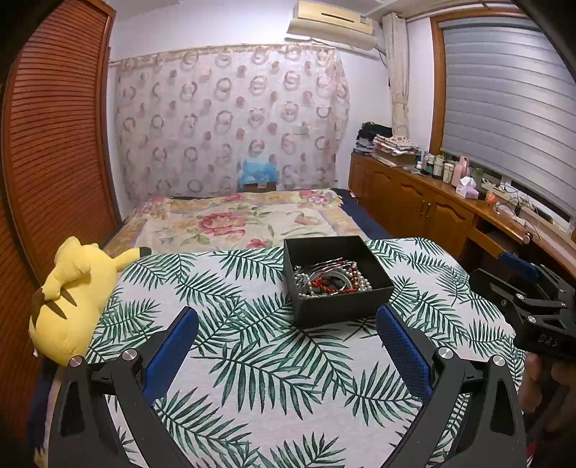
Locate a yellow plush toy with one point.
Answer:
(75, 295)

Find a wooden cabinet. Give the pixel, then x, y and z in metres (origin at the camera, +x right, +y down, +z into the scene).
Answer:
(435, 204), at (0.972, -0.267, 1.207)

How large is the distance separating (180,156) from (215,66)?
3.031 ft

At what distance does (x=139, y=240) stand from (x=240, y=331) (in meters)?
0.895

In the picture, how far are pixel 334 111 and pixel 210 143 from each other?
123.8 centimetres

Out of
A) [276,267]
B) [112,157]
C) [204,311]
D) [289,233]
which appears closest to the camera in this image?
[204,311]

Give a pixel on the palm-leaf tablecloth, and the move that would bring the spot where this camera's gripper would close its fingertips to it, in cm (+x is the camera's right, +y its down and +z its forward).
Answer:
(251, 359), offset (-4.1, 9.6, 9.8)

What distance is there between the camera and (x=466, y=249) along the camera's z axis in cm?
102.9

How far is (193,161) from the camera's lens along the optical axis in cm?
184.1

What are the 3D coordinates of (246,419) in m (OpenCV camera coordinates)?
(-0.041, 0.172, 0.166)

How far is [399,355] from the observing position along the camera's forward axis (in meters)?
0.075

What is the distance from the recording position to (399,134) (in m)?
1.753

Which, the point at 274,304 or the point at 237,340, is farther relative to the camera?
the point at 274,304

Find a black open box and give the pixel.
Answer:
[341,306]

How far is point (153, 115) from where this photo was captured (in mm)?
1501

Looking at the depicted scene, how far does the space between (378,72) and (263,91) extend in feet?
4.184

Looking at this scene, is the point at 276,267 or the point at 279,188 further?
the point at 279,188

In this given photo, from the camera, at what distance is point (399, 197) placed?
5.126ft

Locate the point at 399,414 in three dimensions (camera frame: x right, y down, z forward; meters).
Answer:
(0.119, 0.181, 0.162)

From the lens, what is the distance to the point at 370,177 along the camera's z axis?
1907mm

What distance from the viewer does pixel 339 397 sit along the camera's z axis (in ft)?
0.621

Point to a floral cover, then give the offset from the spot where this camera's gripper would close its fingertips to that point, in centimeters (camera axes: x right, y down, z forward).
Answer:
[234,219], offset (-29.1, -17.2, 104.1)
